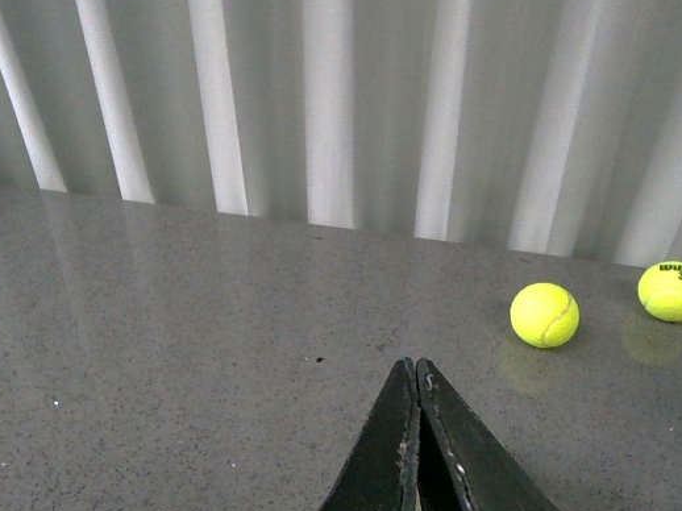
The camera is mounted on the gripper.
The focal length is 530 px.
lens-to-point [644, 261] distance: 0.683 m.
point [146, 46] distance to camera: 0.700 m.
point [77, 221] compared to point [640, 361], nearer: Point [640, 361].
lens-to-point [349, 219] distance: 0.761 m.
